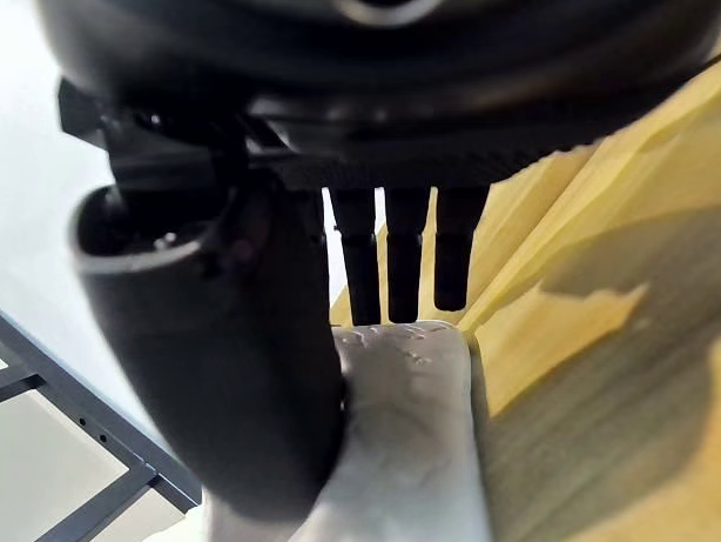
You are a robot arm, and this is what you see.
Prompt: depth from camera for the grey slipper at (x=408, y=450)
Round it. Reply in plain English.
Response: Judging by eye, the grey slipper at (x=408, y=450) is 3 inches from the camera.

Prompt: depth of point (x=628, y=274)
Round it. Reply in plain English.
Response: The distance from the camera to point (x=628, y=274) is 4 inches.

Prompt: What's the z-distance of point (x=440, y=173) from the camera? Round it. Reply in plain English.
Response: In camera coordinates, point (x=440, y=173) has a depth of 3 inches.

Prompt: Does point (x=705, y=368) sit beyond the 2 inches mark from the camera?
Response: yes

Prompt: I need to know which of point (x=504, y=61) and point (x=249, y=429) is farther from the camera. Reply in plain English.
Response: Measured from the camera, the farther of point (x=504, y=61) and point (x=249, y=429) is point (x=249, y=429).

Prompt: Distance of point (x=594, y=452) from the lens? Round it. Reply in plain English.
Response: The camera's distance to point (x=594, y=452) comes out to 3 inches.

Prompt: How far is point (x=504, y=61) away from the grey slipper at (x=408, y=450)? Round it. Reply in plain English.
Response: As the crow flies, point (x=504, y=61) to the grey slipper at (x=408, y=450) is 3 inches.

